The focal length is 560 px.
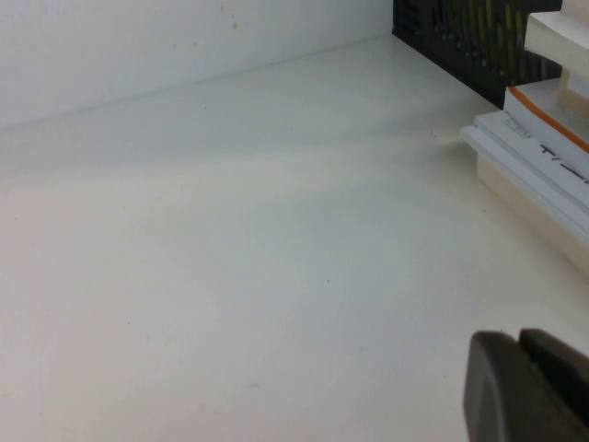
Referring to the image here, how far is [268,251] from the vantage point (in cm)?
36.4

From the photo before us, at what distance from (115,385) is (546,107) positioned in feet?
0.997

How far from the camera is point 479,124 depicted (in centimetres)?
37.8

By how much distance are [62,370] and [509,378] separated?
267mm

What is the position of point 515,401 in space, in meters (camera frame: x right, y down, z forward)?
(0.033, 0.025, 0.082)

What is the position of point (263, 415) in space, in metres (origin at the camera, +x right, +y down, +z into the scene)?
(-0.014, 0.089, 0.273)

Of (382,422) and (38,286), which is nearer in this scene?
(382,422)

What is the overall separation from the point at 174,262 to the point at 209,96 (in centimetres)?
23.3

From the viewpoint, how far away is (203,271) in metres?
0.353

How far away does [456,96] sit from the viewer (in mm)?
511

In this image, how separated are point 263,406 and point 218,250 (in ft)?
0.399

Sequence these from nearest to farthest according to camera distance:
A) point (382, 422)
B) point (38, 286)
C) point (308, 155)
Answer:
point (382, 422) < point (38, 286) < point (308, 155)

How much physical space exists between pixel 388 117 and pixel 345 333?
246 mm

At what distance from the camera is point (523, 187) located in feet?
1.099

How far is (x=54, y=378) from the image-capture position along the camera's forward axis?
29.6 cm

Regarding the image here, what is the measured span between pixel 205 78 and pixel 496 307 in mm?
382

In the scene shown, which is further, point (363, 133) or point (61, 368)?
point (363, 133)

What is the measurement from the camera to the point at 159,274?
1.156ft

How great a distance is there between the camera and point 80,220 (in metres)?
0.399

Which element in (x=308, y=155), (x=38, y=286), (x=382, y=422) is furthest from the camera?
(x=308, y=155)

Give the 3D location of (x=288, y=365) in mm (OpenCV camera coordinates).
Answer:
(-2, 69, 295)

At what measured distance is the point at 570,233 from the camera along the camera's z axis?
12.65 inches

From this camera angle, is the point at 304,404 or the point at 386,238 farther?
the point at 386,238
